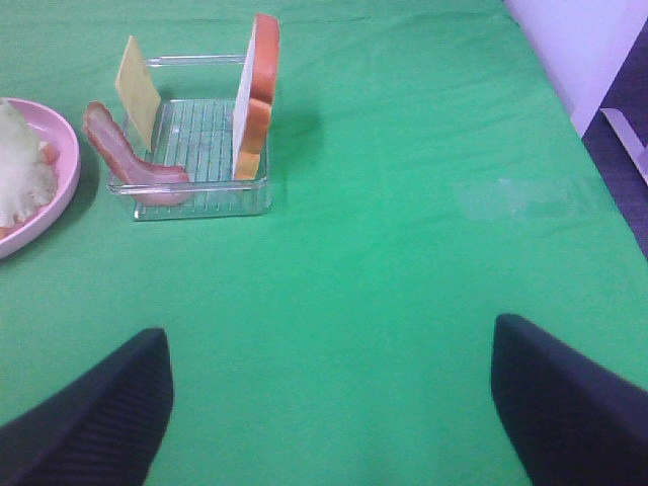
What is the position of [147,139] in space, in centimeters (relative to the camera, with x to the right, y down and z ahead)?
(-17.6, -8.6, 50.6)

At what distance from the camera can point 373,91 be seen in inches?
22.74

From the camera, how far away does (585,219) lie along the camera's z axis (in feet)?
1.526

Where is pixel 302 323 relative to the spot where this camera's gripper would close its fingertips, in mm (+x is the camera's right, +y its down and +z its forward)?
(-17, 45, 270)

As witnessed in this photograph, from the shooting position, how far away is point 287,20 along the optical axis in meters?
0.667

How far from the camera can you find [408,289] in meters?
0.413

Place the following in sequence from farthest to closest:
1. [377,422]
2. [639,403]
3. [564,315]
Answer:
[564,315]
[377,422]
[639,403]

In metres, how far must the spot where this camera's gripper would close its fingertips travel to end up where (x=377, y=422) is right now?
0.251

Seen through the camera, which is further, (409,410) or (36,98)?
(36,98)

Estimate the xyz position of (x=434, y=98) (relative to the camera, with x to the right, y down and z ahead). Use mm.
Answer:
(125, -143, 572)

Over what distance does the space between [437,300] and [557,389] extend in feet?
1.052

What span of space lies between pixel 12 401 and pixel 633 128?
1.800m

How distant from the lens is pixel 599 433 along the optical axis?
0.259 feet

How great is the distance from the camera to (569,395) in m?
0.088

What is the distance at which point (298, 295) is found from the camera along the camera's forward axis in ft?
1.335

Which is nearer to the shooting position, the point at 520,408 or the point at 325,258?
the point at 520,408

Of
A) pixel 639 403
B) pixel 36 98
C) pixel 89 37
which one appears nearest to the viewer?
pixel 639 403

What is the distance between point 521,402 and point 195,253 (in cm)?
35.8

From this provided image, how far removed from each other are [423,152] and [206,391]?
0.310 m

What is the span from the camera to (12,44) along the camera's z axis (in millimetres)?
619

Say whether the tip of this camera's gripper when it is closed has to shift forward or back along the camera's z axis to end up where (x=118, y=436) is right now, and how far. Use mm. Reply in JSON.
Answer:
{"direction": "back", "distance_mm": 28}

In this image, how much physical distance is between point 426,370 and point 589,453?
298mm

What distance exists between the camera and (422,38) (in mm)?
647

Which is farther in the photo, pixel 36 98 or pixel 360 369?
pixel 36 98

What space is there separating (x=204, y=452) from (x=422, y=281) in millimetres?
207

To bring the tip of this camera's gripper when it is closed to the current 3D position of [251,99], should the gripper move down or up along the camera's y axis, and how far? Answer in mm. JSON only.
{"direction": "up", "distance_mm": 131}

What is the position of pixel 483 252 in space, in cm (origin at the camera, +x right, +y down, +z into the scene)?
(13.8, 2.4, 43.8)
